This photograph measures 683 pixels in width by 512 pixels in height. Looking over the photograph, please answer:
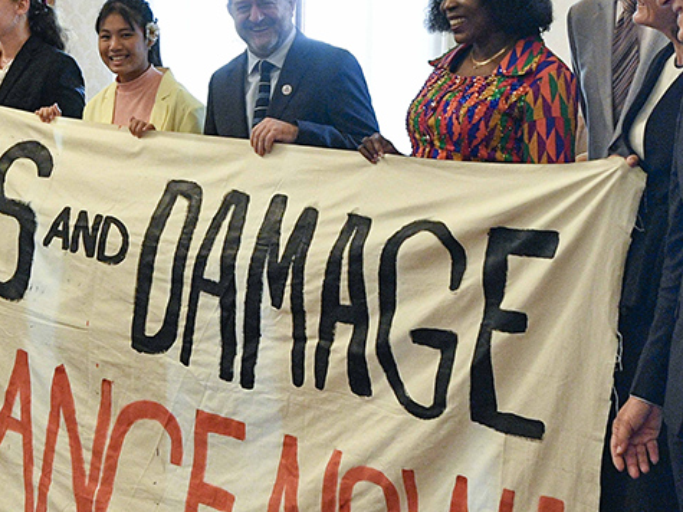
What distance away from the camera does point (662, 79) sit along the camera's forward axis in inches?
107

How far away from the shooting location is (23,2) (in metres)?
4.13

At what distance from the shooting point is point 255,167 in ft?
10.7

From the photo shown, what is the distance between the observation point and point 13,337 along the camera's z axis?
12.0 feet

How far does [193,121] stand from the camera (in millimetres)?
3838

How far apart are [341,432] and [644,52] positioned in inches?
41.0

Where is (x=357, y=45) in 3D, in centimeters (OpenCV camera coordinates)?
(8, -108, 711)

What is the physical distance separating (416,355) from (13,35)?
74.3 inches

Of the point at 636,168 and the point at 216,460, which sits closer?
the point at 636,168

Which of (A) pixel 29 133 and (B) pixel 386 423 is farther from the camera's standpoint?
(A) pixel 29 133

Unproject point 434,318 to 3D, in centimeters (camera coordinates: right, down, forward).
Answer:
(20, 13, 293)

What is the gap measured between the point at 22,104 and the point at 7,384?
0.86 m

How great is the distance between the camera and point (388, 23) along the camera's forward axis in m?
6.95

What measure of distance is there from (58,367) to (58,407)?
106mm

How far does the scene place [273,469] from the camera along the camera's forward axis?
10.4 ft

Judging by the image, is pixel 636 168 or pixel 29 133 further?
pixel 29 133

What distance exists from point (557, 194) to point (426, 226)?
12.6 inches

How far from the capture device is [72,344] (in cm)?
353

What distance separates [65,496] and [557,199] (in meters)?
1.57

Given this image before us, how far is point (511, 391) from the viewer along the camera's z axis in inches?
110

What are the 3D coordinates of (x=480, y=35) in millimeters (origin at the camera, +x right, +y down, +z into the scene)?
(300, -476, 2999)
